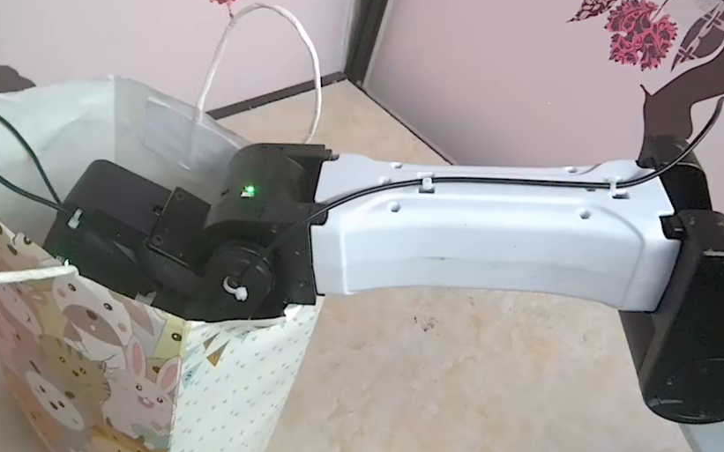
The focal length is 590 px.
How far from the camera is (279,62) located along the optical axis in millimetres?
951

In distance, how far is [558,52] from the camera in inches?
32.35

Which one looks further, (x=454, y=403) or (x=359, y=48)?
(x=359, y=48)

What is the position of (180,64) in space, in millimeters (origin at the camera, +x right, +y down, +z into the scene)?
(-256, -213, 814)

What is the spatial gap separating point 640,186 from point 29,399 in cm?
42.2

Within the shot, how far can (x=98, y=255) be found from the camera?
12.89 inches

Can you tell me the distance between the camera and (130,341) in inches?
11.91

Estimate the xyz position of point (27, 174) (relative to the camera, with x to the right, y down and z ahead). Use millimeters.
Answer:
(-232, -35, 400)

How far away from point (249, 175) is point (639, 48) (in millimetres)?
617

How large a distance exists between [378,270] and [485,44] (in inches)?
26.33

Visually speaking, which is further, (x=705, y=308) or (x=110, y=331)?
(x=110, y=331)

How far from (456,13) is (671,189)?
66.2cm

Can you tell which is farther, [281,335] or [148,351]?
[281,335]

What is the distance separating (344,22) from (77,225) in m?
0.784

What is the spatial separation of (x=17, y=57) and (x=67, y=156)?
1.011 feet

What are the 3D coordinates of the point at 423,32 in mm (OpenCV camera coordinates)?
(100, -299, 965)

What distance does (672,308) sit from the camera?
0.290 metres

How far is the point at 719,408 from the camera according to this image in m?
0.322

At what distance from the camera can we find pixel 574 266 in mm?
301

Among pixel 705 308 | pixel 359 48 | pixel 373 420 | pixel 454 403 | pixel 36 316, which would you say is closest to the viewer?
pixel 705 308

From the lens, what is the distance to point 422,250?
30.6 centimetres

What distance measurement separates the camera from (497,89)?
0.904 m

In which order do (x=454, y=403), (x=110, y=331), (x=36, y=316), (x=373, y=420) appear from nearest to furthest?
(x=110, y=331) < (x=36, y=316) < (x=373, y=420) < (x=454, y=403)
